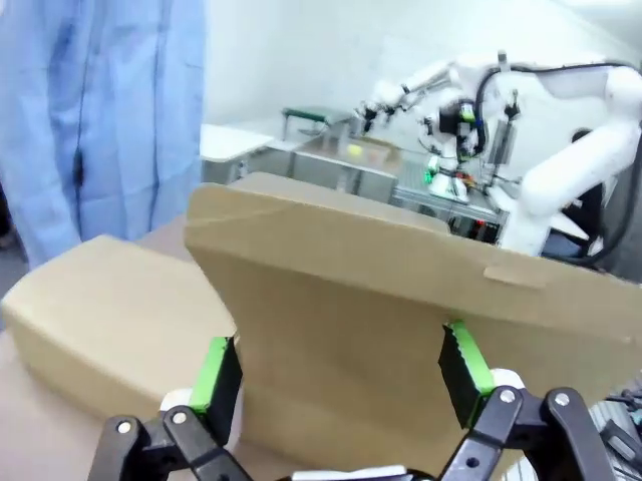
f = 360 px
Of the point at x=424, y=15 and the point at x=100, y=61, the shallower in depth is the point at x=100, y=61.
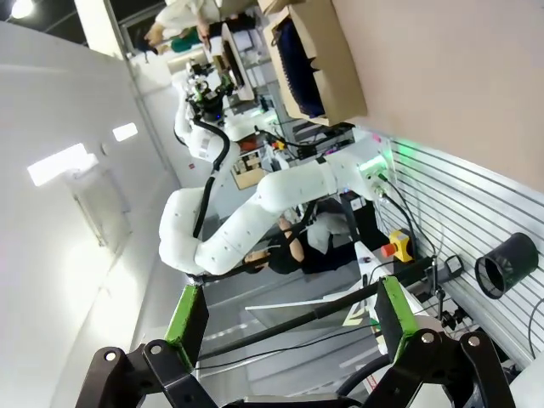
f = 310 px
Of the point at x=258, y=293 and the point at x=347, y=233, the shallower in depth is the point at x=347, y=233.
